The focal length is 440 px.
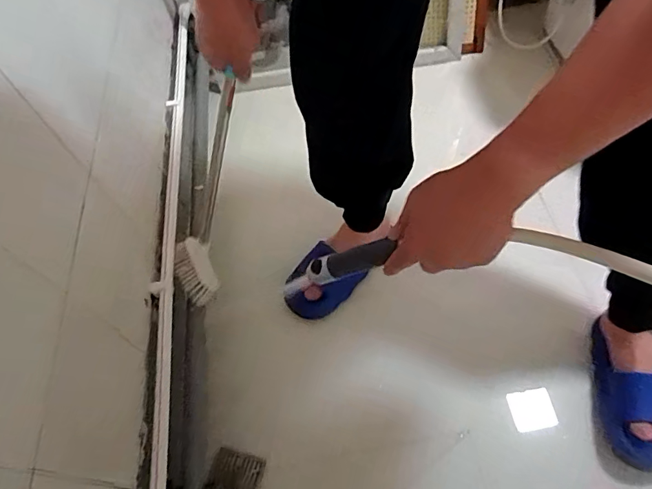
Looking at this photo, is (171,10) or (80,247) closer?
(80,247)

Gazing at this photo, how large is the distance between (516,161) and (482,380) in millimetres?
757

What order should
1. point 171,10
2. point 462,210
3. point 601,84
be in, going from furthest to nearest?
1. point 171,10
2. point 462,210
3. point 601,84

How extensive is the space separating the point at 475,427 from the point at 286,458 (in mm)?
405

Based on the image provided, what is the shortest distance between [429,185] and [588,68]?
5.80 inches

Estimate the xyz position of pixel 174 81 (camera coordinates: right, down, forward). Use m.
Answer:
(-0.364, -0.390, 1.149)

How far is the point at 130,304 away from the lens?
72.4 centimetres

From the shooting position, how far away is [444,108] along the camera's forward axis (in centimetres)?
144.9

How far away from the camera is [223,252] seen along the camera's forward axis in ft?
3.159

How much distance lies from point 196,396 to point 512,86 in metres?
1.276

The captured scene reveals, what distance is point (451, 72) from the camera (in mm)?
1421

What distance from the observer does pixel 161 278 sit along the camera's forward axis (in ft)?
2.674

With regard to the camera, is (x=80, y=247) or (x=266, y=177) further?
(x=266, y=177)

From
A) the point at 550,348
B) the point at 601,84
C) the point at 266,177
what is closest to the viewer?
the point at 601,84

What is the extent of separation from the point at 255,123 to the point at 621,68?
0.802 metres

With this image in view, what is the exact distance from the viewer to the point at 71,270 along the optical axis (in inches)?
23.16

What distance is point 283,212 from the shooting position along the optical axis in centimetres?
99.2

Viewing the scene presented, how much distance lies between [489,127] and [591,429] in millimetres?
991

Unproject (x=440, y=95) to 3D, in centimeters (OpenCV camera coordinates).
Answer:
(36.9, -47.5, 144.3)

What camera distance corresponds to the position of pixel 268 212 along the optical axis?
99.4 cm

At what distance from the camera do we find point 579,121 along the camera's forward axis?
1.022 ft

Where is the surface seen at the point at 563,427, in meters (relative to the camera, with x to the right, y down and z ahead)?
(0.442, 0.341, 0.769)

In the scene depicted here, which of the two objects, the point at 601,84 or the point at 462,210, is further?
the point at 462,210
